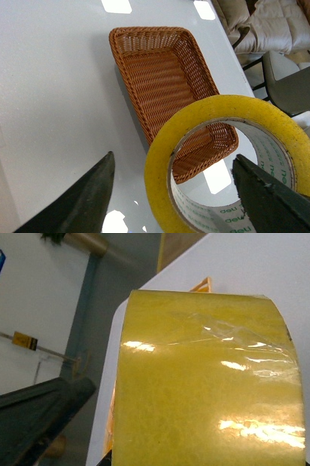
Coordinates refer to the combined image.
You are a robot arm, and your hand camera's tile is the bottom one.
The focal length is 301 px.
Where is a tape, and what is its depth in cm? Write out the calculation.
Position in the image: (209, 426)
Endpoints: (111, 425), (304, 425)
Size in the image = 304 − 111 = 193 px
Real size ≈ 4.6 cm
Depth = focal length × real size / size in the image = 301 × 4.6 / 193 = 7.2 cm
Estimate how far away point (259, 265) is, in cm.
52.4
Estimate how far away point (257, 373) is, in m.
0.076
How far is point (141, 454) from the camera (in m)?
0.069
